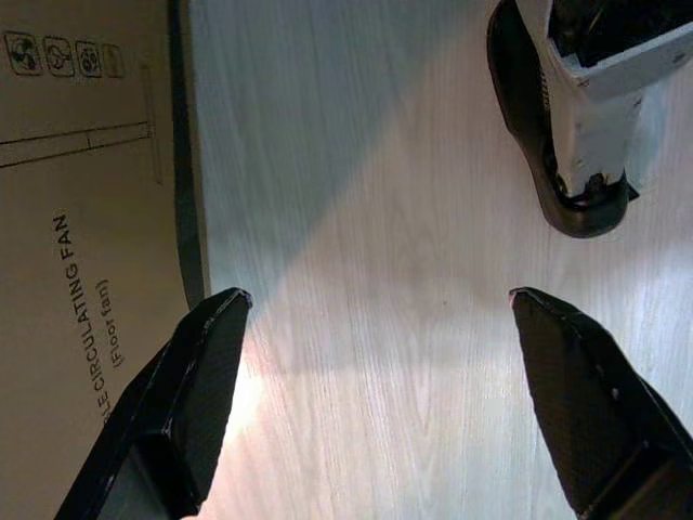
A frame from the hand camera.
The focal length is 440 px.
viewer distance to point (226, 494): 57.7 cm.
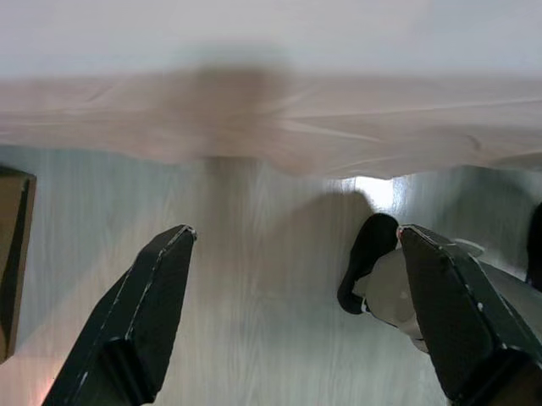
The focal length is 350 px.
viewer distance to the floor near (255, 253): 66.6 cm.
